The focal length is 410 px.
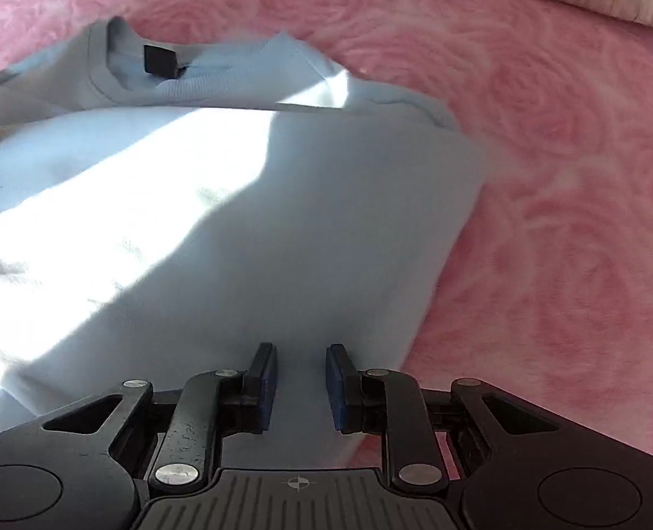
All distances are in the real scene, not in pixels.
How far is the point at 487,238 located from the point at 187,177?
126 mm

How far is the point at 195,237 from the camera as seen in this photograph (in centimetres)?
14.1

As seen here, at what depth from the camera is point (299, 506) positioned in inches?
2.03

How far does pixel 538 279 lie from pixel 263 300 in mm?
114

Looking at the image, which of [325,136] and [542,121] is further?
[542,121]

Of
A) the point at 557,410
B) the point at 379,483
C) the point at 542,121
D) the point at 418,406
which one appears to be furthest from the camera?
the point at 542,121

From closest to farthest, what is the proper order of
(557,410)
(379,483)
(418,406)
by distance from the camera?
(379,483)
(418,406)
(557,410)

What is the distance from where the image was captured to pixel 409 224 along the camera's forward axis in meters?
0.141

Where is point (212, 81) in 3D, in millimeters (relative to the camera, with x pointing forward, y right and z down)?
(213, -64, -105)

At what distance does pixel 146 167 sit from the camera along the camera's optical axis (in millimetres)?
151

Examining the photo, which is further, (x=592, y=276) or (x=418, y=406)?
(x=592, y=276)

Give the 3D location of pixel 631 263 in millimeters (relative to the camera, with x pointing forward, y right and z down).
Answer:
(162, 149, 0)

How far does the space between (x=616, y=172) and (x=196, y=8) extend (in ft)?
1.040

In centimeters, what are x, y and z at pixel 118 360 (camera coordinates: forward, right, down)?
(12.9, -7.3, 3.4)

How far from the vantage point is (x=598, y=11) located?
0.252 metres

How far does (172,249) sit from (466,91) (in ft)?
0.597

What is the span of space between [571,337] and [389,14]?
240mm

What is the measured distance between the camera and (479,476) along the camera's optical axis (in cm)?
5.6

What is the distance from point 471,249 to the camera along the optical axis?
16.7cm

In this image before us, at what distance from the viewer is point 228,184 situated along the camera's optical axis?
0.478 ft

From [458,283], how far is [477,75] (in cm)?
14.3

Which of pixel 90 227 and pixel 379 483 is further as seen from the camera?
pixel 90 227

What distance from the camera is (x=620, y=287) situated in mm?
156
